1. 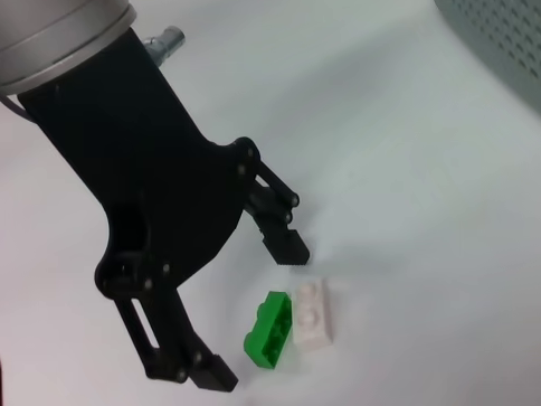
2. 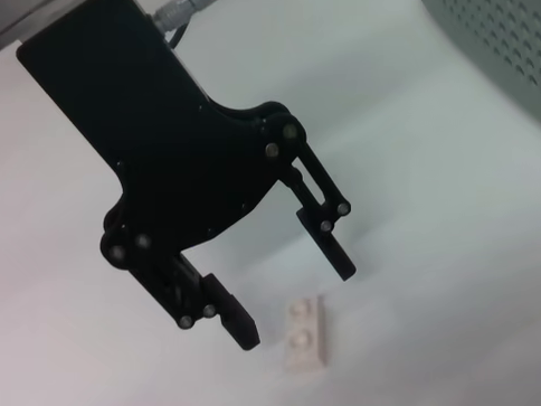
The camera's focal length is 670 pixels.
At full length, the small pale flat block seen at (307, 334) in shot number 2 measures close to 1.3 inches.
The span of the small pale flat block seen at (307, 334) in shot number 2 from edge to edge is 0.7 inches.
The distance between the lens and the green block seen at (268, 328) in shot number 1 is 12.1 inches.
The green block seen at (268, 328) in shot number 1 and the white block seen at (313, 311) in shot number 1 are 0.8 inches apart.
